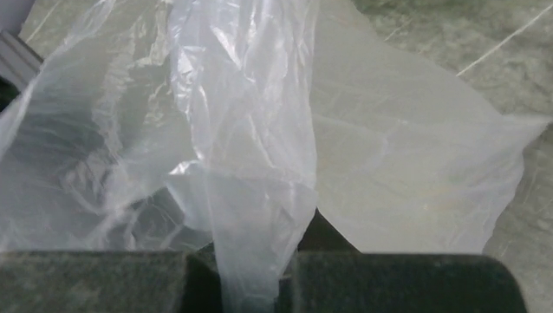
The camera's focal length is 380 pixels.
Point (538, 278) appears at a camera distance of 30.0 centimetres.
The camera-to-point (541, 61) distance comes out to 30.8 centimetres.
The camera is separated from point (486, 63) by 32.9 centimetres.
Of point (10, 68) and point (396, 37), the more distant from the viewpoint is point (10, 68).
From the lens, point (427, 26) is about 35.6 centimetres away.
